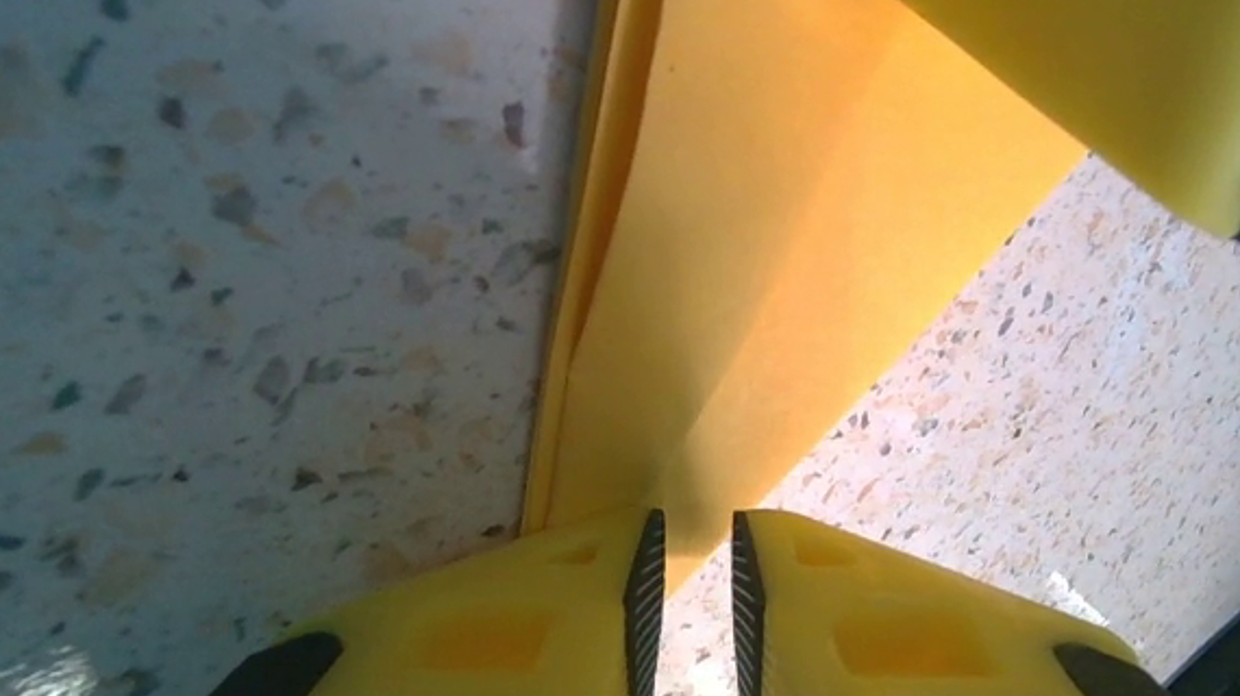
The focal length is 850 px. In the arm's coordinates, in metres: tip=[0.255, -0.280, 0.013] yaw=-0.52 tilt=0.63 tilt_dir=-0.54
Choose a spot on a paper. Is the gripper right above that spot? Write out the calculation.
Paper: pixel (806, 170)
Going straight down, the gripper lands at: (675, 526)
Error right in the image ≈ 0.016 m
Error up in the image ≈ 0.040 m
Image right, in the arm's axes = (cos(yaw), sin(yaw)) = (cos(-0.52), sin(-0.52)) = (0.868, -0.497)
Image up, in the arm's axes = (-sin(yaw), cos(yaw)) = (0.497, 0.868)
Move = error right × image right + error up × image up = 0.016 × (0.868, -0.497) + 0.040 × (0.497, 0.868) = (0.034, 0.027) m
New position = tip + move = (0.255, -0.280) + (0.034, 0.027) = (0.289, -0.253) m
Distance to move = √(0.034² + 0.027²) = 0.043 m
Lined up (within 0.02 m)? 0.043 ≥ 0.02, so no
